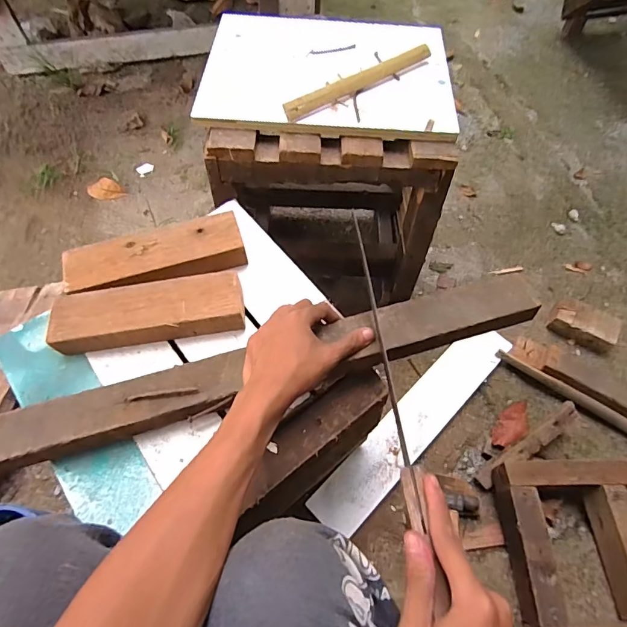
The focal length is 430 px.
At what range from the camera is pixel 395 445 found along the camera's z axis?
2.452 feet

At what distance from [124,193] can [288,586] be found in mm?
1057

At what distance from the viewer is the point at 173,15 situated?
1.435 m

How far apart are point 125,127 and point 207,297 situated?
3.216 ft

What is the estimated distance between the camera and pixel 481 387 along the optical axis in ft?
2.754

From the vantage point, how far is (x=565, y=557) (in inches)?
26.62

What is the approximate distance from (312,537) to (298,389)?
0.122 metres

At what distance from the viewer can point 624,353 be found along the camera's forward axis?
0.863 metres

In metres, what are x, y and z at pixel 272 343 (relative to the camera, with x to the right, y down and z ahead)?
(-0.038, 0.028, 0.405)

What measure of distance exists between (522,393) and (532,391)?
18 mm

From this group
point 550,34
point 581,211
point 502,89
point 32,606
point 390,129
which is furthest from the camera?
point 550,34

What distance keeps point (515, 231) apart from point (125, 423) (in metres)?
0.959

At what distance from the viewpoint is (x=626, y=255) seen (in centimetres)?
98.5

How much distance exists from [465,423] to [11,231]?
108.7cm

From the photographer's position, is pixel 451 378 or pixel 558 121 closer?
pixel 451 378

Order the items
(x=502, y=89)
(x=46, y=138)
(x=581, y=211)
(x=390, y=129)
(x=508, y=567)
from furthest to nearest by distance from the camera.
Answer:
(x=502, y=89)
(x=46, y=138)
(x=581, y=211)
(x=508, y=567)
(x=390, y=129)

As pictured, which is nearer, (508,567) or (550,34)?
(508,567)

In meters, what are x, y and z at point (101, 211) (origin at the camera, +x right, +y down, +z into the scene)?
(-0.524, -0.251, 1.059)

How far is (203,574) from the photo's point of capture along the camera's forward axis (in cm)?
26.1

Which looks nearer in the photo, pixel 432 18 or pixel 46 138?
pixel 46 138

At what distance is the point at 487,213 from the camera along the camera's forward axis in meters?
1.060

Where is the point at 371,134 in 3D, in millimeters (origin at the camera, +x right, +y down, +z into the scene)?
(80, -247, 593)

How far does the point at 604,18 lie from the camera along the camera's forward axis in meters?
1.452
